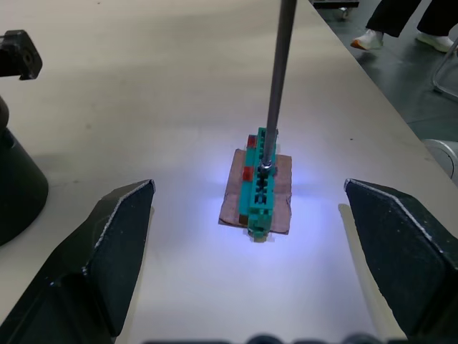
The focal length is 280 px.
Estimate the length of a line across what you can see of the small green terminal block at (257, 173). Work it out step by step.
Actual size: about 4.3 cm
Endpoints: (255, 238), (259, 128)
Size in pixels = sqrt((259 - 255)^2 + (238 - 128)^2) = 110 px
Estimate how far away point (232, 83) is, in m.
0.17
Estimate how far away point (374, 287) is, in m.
0.09
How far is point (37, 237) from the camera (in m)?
0.11
